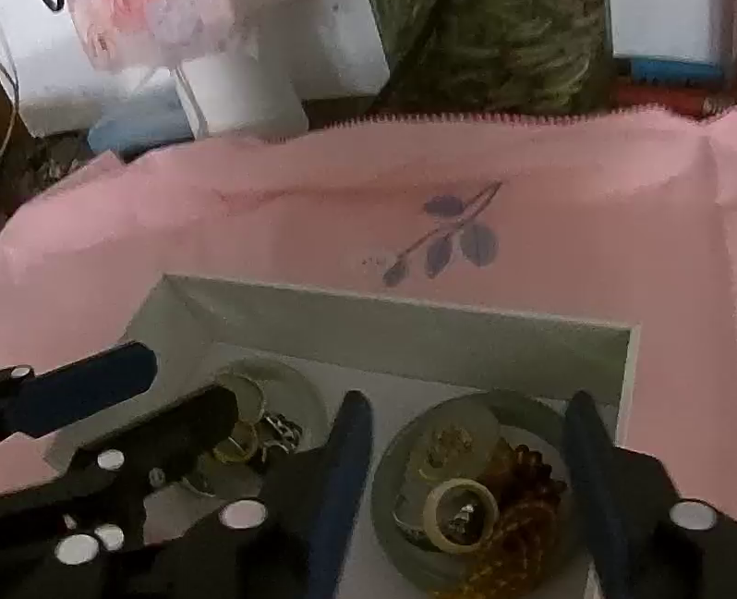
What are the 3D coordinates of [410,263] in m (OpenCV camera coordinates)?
(0.019, -0.016, 0.254)

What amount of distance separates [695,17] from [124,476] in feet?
1.091

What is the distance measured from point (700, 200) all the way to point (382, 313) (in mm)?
153

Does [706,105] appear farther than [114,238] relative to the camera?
No

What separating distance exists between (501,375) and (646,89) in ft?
0.677

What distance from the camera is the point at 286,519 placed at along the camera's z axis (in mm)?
83

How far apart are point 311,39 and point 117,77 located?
0.228 m

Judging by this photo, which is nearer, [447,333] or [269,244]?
[447,333]

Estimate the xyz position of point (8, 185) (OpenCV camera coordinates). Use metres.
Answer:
(-0.404, -0.115, 0.527)

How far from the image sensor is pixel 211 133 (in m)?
0.333

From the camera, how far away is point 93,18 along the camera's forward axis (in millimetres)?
274

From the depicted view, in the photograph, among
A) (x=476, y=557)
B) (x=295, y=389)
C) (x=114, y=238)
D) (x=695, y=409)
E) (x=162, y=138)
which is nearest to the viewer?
(x=476, y=557)

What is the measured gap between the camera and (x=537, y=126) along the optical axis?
223 millimetres

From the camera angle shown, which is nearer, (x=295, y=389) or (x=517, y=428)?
(x=517, y=428)

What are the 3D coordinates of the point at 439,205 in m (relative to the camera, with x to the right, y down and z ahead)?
(0.033, -0.044, 0.265)

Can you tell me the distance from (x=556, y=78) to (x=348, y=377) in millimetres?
157

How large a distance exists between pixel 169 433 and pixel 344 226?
0.497 ft

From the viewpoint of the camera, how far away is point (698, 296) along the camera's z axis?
191 millimetres

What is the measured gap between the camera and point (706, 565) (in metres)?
0.059

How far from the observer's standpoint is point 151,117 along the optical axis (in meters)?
0.424

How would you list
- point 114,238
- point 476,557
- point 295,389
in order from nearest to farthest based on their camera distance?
point 476,557
point 295,389
point 114,238

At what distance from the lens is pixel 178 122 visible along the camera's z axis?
406 millimetres

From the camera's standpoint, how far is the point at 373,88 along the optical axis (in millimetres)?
376
